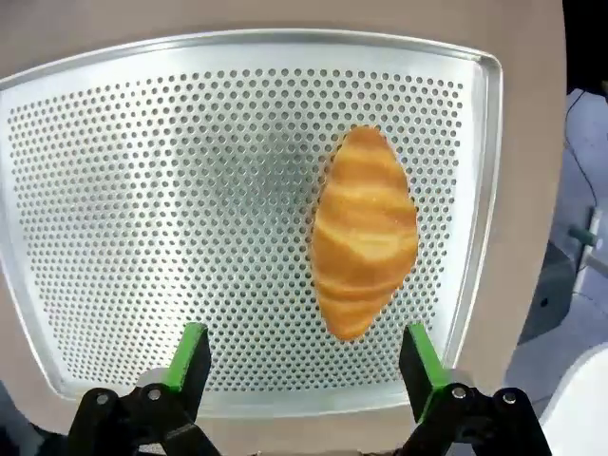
the croissant at pixel [363, 233] distance from pixel [194, 111]:
131 millimetres
less depth (pixel [571, 422] vs the tray at pixel [143, 189]):
The tray at pixel [143, 189]
pixel [508, 256] ↔ the tray at pixel [143, 189] distance:
292 millimetres
true distance pixel [571, 422] to pixel [597, 281]:
1472 millimetres
the croissant at pixel [363, 233] camera depth:
191 millimetres
pixel [368, 313] z distance from camera:
220 millimetres
foreground pick, pixel [194, 111] vs pixel [597, 281]:
Pixel [194, 111]
measured depth of pixel [508, 256]:
258 millimetres
